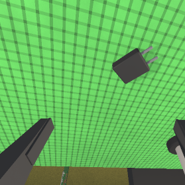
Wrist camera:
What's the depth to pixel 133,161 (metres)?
about 0.454 metres
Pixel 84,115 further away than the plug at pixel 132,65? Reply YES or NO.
YES
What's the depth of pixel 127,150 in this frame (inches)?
about 15.9 inches
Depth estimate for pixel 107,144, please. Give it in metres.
about 0.385 metres
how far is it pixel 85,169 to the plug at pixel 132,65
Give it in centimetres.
about 265.8 centimetres
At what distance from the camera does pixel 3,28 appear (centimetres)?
about 20.4 centimetres
